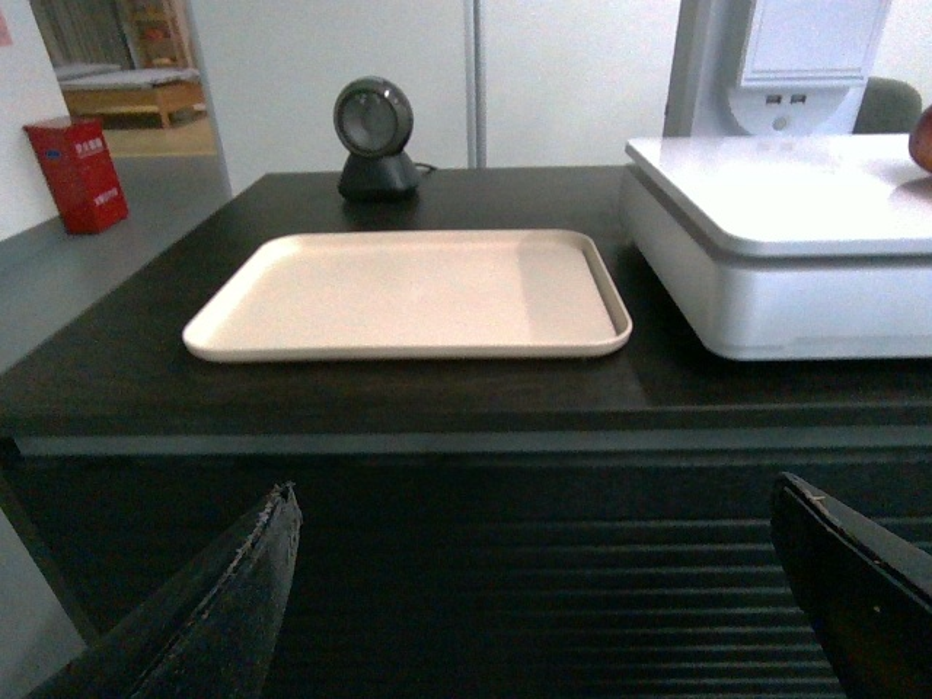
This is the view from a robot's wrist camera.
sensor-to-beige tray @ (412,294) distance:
46.6 cm
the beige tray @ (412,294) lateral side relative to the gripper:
Left
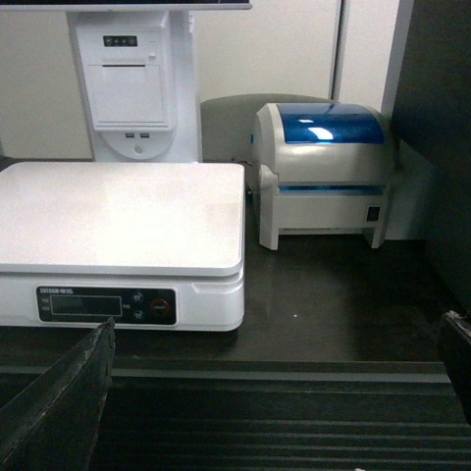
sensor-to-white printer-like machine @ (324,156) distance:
48.2 cm
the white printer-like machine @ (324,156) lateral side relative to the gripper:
Right
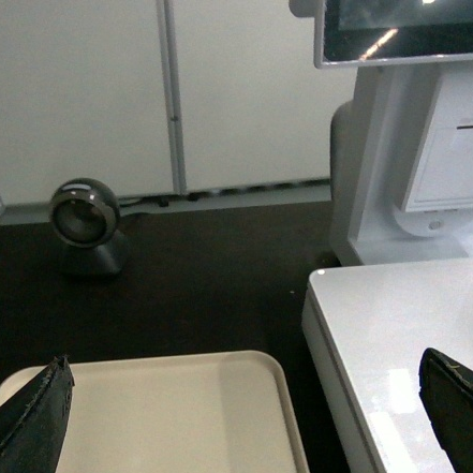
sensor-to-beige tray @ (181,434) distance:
41.2 cm
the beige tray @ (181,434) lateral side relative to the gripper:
Left
